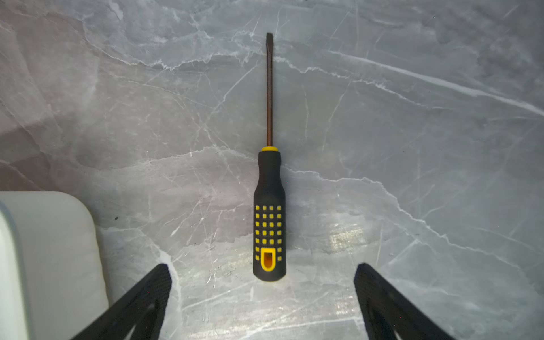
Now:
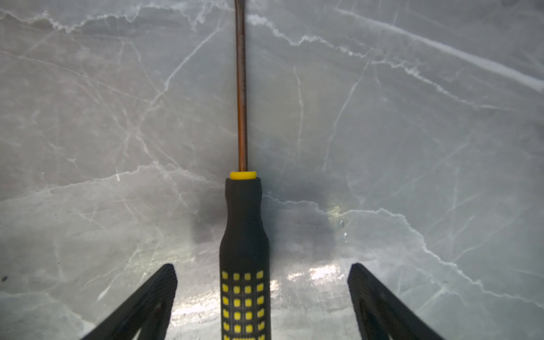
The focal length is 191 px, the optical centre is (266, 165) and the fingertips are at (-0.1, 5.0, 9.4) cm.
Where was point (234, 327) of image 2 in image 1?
[262, 240]
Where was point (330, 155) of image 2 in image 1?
[327, 140]
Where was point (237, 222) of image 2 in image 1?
[265, 177]
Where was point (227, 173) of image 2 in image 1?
[259, 150]
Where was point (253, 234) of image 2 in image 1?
[275, 184]
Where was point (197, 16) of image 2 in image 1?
[244, 59]
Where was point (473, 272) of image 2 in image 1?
[439, 228]
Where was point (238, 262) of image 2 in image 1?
[266, 199]
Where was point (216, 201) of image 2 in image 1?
[251, 170]
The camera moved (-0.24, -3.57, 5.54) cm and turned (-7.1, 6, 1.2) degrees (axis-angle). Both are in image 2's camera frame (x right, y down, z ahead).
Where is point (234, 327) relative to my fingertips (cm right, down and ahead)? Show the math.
Same point in image 1: (262, 240)
Lens distortion: small
Without the rotation = (262, 240) rotated by (7.1, -6, -1.2) degrees = (244, 215)
Shift in y = 215 - 327 = -112 px
Pixels from centre = 215 - 165 = 50 px
Depth = (focal length × move down - pixels from centre × move ahead) / shift = (191 × (-3.57) - 50 × 5.54) / (-112) = (-681.87 - 277) / (-112) = -958.87 / (-112) = 8.6 cm
Right of the camera ≈ -1.5 cm
Down from the camera ≈ 6.8 cm
Offset = (right, down, depth) - fingertips = (-1.5, 6.8, 8.6) - (-0.1, 5.0, 9.4) = (-1.4, 1.8, -0.8) cm
Between the fingers? maybe
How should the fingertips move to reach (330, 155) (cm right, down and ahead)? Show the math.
Same point in image 1: (327, 140)
Lens distortion: small
Without the rotation = (327, 140) rotated by (7.1, -6, -1.2) degrees = (306, 115)
Shift in y = 115 - 155 = -40 px
Pixels from centre = 115 - 165 = -50 px
Depth = (focal length × move down - pixels from centre × move ahead) / shift = (191 × (-3.57) - (-50) × 5.54) / (-40) = (-681.87 - (-277)) / (-40) = -404.87 / (-40) = 10.1 cm
Right of the camera = (x - centre x) × depth / focal length = (330 - 266) × 10.1 / 191 = 3.4 cm
Down from the camera = (y - centre y) × depth / focal length = (155 - 165) × 10.1 / 191 = -0.5 cm
Offset = (right, down, depth) - fingertips = (3.4, -0.5, 10.1) - (-0.1, 5.0, 9.4) = (3.5, -5.5, 0.7) cm
Between the fingers? no
